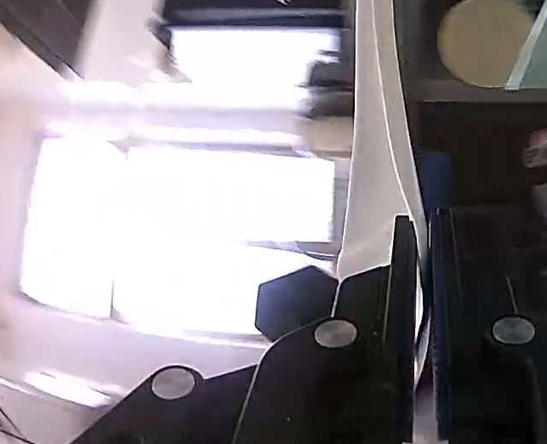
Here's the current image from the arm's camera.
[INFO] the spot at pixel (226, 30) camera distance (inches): 53.8
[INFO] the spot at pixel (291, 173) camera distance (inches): 83.2
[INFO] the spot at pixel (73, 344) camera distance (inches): 86.0
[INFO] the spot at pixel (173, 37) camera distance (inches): 57.0
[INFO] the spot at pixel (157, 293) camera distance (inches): 86.5
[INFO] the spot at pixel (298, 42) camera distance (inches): 54.3
